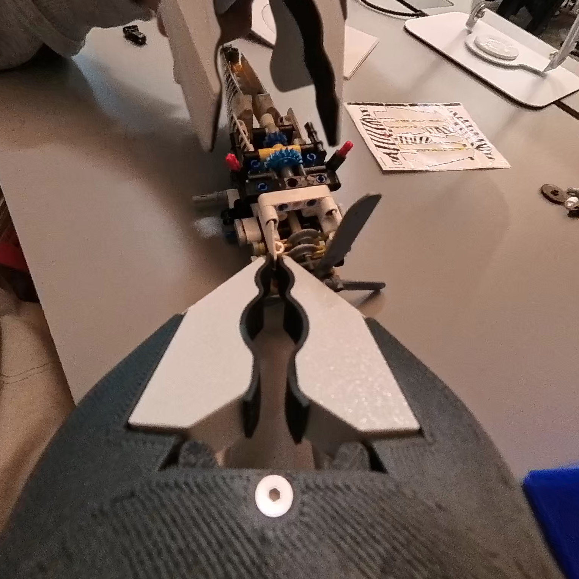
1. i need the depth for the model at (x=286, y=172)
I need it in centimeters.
16.4cm
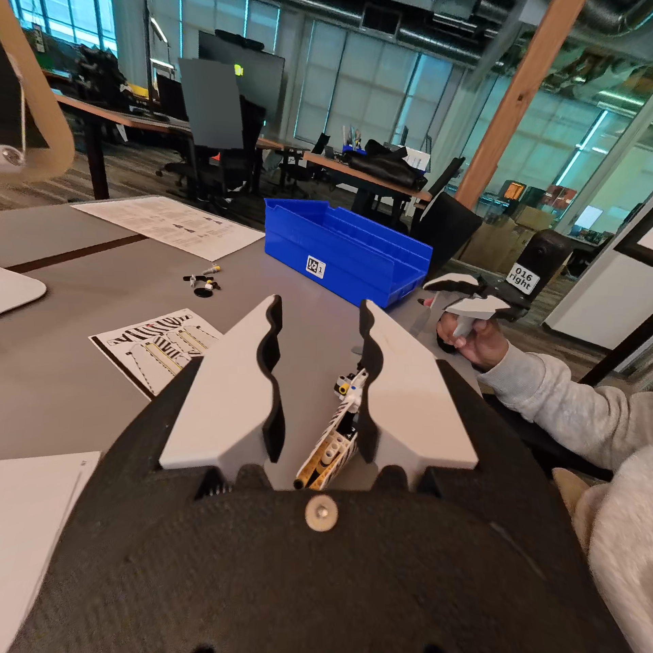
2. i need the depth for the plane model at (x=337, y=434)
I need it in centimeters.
20.9cm
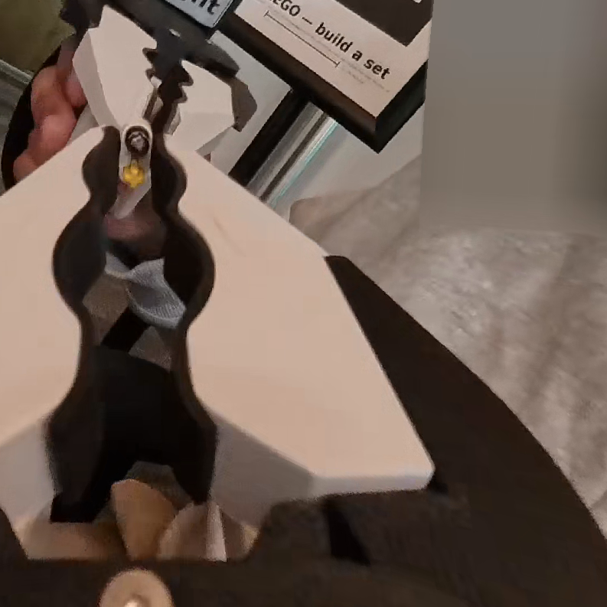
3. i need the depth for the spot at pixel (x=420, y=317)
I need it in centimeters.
31.6cm
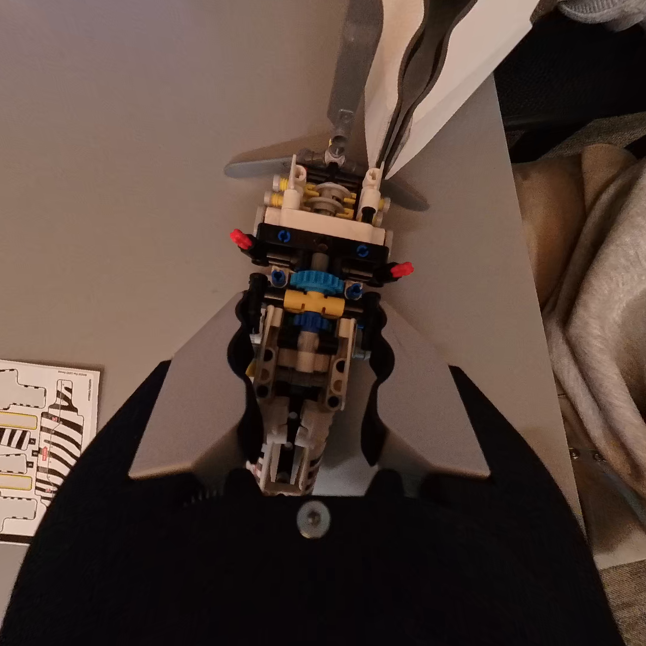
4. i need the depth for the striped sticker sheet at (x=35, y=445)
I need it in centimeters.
16.0cm
